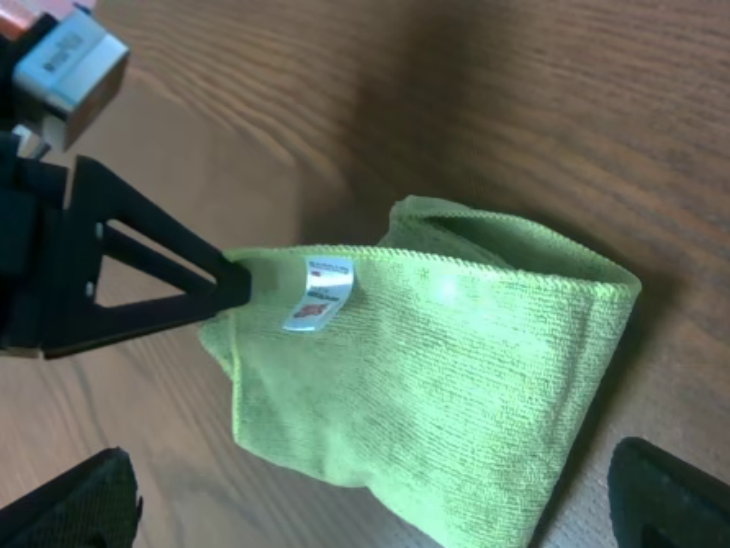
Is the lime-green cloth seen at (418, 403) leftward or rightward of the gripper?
right
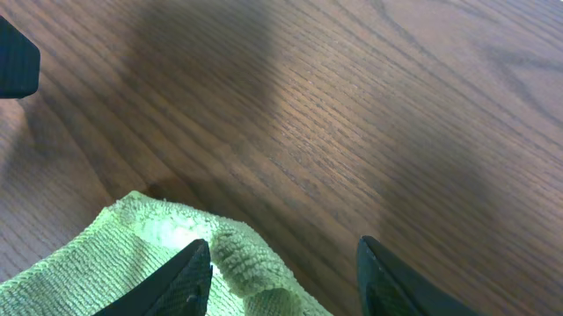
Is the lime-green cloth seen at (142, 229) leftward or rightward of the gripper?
left
